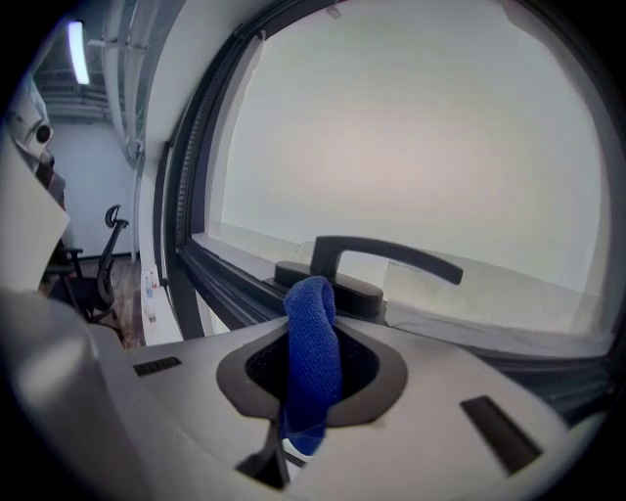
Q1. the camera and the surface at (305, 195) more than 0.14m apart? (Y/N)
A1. Y

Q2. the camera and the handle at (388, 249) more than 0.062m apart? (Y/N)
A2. Y

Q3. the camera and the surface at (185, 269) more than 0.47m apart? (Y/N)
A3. N

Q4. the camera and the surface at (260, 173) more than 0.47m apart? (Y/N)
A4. N

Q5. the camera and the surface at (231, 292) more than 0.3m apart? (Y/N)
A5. N

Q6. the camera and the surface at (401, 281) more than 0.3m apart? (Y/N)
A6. N

